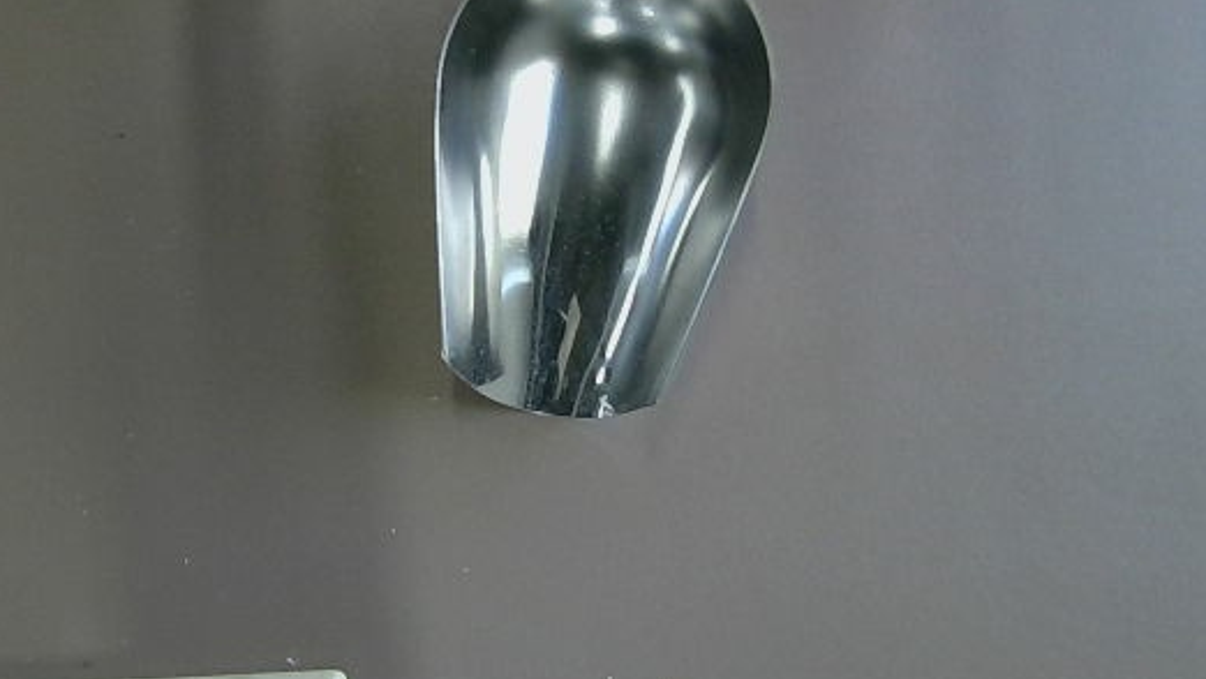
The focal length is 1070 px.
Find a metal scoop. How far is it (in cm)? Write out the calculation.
Pixel: (604, 77)
Edges: (437, 103), (768, 103)
Size in pixels = 768 − 437 = 331 px
Actual size ≈ 9.5 cm
Depth = focal length × actual size / size in pixels = 1070 × 9.5 / 331 = 30.7 cm
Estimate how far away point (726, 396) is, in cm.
34.5
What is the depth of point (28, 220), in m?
0.343
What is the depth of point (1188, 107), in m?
0.346
